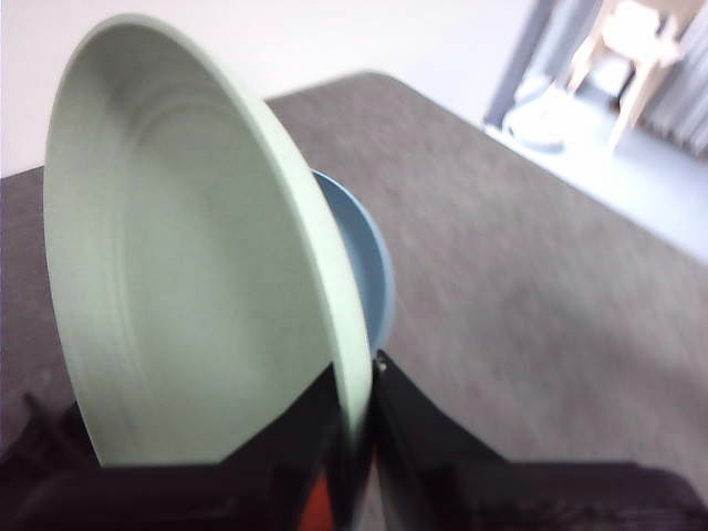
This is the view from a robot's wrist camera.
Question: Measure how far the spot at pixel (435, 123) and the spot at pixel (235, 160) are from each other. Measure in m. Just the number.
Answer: 0.733

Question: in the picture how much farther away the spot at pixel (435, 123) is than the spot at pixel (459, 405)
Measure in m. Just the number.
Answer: 0.366

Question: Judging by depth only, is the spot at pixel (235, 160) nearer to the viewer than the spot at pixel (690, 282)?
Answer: Yes.

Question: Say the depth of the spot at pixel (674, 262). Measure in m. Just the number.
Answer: 0.705

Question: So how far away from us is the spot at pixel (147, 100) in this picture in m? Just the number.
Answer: 0.174

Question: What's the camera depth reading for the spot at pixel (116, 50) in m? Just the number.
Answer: 0.164

